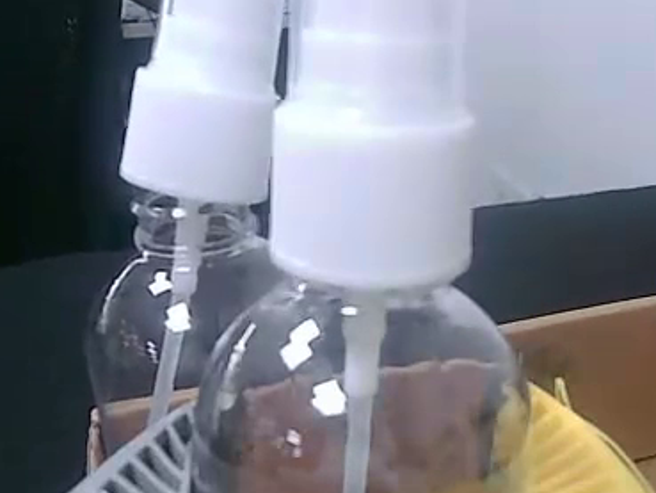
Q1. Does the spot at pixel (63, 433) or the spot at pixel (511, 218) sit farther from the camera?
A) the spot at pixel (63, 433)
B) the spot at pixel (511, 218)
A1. B

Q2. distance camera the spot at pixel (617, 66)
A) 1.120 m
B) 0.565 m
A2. A

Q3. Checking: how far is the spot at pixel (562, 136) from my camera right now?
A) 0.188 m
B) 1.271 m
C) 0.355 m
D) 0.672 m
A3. B

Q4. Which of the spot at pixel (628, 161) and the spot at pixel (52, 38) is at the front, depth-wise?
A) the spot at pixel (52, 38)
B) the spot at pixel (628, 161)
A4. A

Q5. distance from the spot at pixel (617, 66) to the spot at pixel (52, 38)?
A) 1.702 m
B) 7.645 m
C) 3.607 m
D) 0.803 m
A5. D

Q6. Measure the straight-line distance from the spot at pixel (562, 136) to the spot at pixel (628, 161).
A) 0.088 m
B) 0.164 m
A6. B

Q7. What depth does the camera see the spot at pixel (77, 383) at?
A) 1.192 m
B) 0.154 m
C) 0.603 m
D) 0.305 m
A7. D

